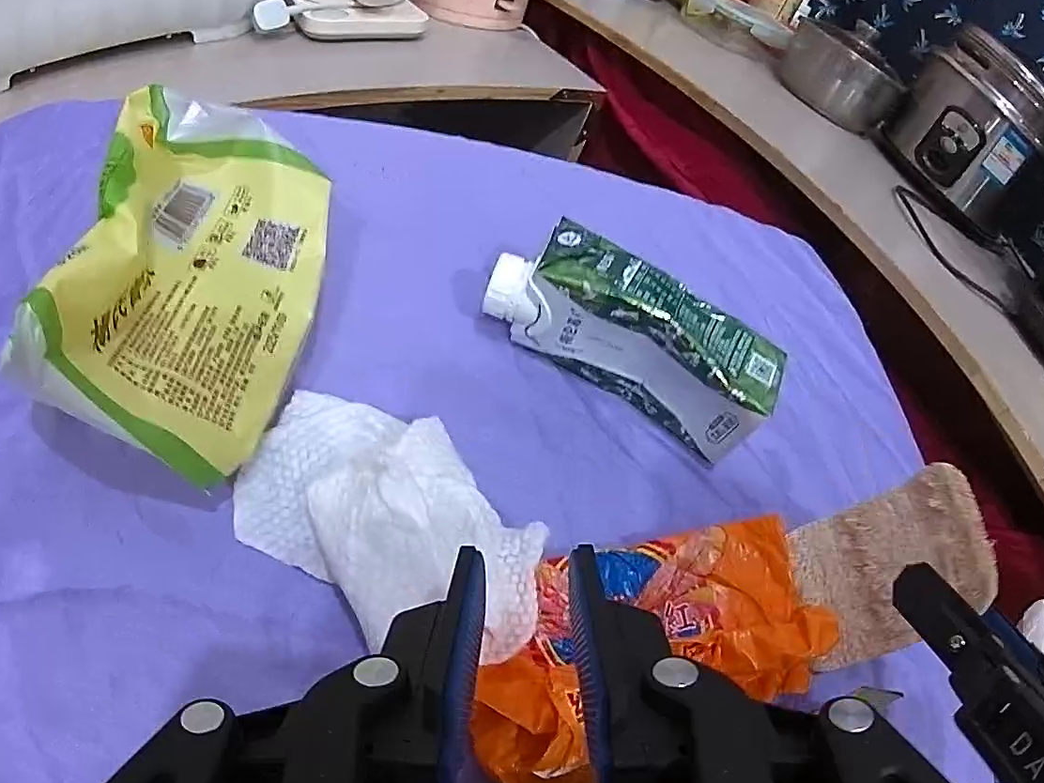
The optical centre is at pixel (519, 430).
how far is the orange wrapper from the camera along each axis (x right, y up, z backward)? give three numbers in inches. [2.1, -2.8, -7.9]
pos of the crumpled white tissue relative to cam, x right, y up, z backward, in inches [-1.6, -1.1, -6.5]
